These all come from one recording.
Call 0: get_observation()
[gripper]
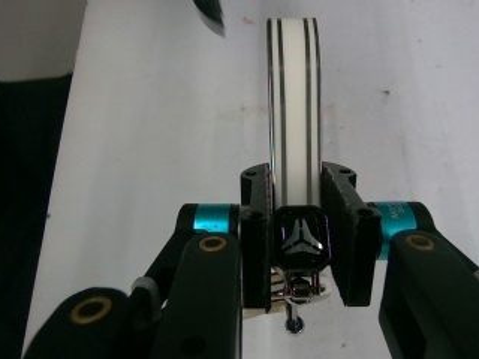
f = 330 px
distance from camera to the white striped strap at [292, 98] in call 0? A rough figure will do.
98 millimeters

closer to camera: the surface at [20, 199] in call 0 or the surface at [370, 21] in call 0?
The surface at [370, 21] in call 0

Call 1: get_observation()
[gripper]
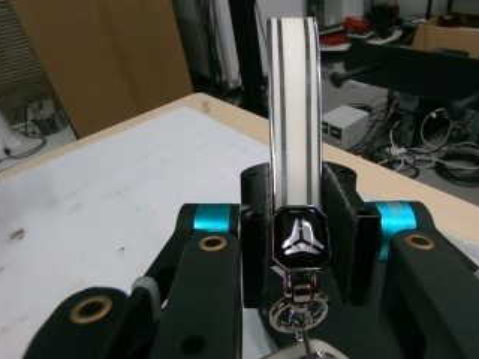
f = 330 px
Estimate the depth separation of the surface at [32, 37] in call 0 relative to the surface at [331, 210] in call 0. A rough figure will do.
975 millimeters

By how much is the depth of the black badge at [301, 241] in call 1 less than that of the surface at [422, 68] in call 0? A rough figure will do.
180 millimeters

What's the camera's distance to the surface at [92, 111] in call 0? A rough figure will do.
265 millimeters

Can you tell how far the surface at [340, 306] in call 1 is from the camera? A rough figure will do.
265 millimeters

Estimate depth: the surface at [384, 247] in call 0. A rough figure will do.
78 millimeters

